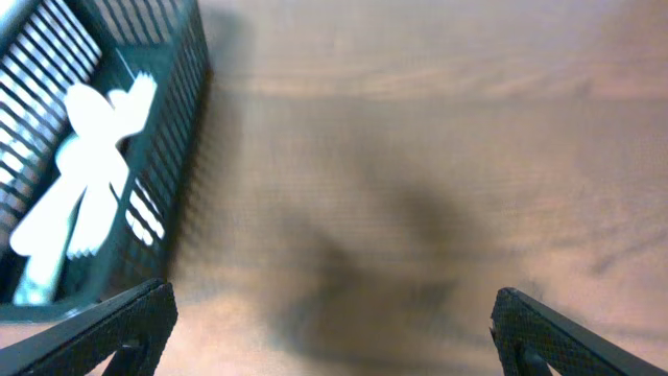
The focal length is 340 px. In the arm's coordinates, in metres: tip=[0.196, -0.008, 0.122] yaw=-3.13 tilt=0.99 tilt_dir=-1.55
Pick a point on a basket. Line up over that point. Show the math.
Basket: pixel (75, 41)
Going straight down, the gripper lands at: (333, 360)
Offset right in the image ~ -0.230 m
Offset up in the image ~ 0.246 m
Image right, in the arm's axes = (cos(yaw), sin(yaw)) = (cos(-3.13), sin(-3.13)) = (-1.000, -0.012)
Image up, in the arm's axes = (-sin(yaw), cos(yaw)) = (0.012, -1.000)
Move = offset right * image right + offset up * image up = -0.230 * (-1.000, -0.012) + 0.246 * (0.012, -1.000) = (0.233, -0.243) m
Target = tip + move = (0.196, -0.008) + (0.233, -0.243) = (0.429, -0.251) m
Length of the move = sqrt(0.233**2 + (-0.243)**2) = 0.337 m
Lined up to begin with (within 0.02 m)? 0.337 >= 0.02, so no
